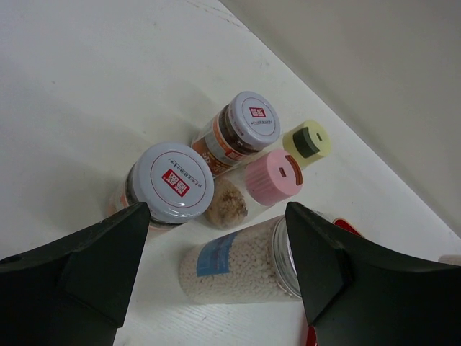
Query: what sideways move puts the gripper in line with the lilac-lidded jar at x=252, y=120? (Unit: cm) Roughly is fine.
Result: right: 3 centimetres
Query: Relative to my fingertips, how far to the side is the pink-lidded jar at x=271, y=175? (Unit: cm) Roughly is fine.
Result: right: 5 centimetres
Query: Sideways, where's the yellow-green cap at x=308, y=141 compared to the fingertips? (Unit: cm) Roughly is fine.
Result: right: 9 centimetres
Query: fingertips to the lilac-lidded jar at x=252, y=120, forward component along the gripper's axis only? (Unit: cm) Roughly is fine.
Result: about 14 centimetres
